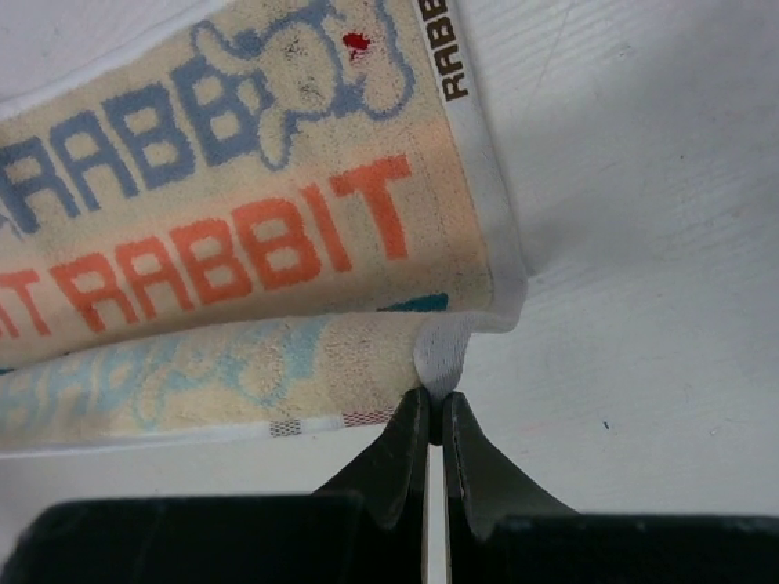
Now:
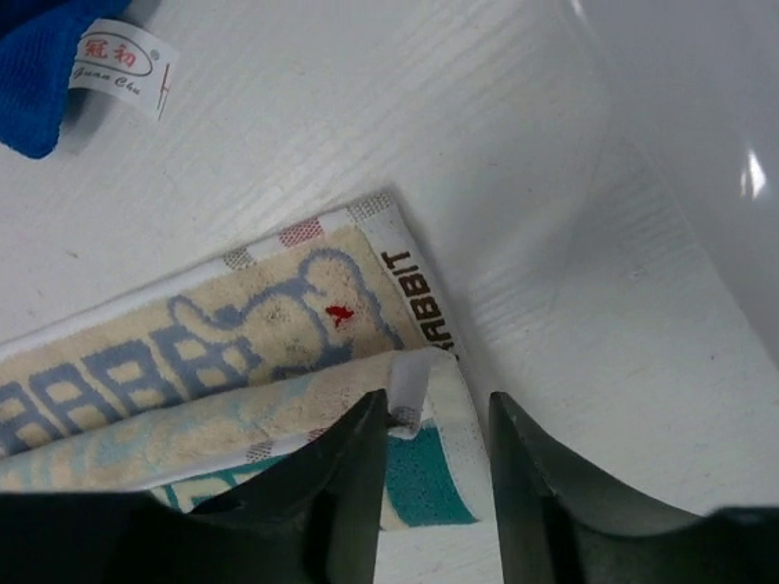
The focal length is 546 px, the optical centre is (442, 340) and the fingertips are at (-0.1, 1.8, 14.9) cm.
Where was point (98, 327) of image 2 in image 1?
[122, 68]
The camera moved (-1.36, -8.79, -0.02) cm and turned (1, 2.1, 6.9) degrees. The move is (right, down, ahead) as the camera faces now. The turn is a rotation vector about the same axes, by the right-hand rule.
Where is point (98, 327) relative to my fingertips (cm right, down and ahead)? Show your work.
Same point in image 1: (122, 68)
Lens distortion: small
Without the rotation = (122, 68) rotated by (-1, -2.1, -6.9) degrees = (67, 116)
Parallax in y = 116 - 327 = -211 px
Pixels from centre = 116 - 340 = -224 px
Depth = (focal length * move down - pixels from centre * move ahead) / parallax = (546 * (-8.79) - (-224) * (-0.02)) / (-211) = (-4799.34 - 4.48) / (-211) = -4803.82 / (-211) = 22.8 cm
Right of the camera ~ -14.6 cm
Down from the camera ~ -0.5 cm
From the fingertips = (right, down, depth) - fingertips = (-14.6, -0.5, 22.8) - (-0.1, 1.8, 14.9) = (-14.5, -2.3, 7.9) cm
Is that point where the fingertips would close? no
